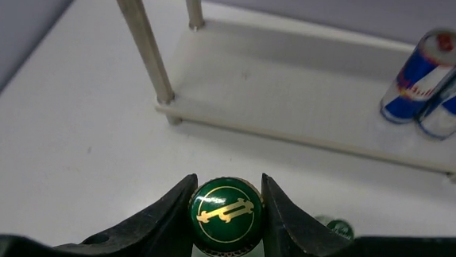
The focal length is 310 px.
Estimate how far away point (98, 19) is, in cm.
62.0
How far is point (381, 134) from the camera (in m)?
0.431
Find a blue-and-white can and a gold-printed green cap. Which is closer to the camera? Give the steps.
Blue-and-white can: pixel (442, 50), depth ≈ 33.8 cm
Gold-printed green cap: pixel (226, 205), depth ≈ 10.3 cm
Comparison: 10.3 < 33.8
Closer to the camera: gold-printed green cap
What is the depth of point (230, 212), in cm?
10.2
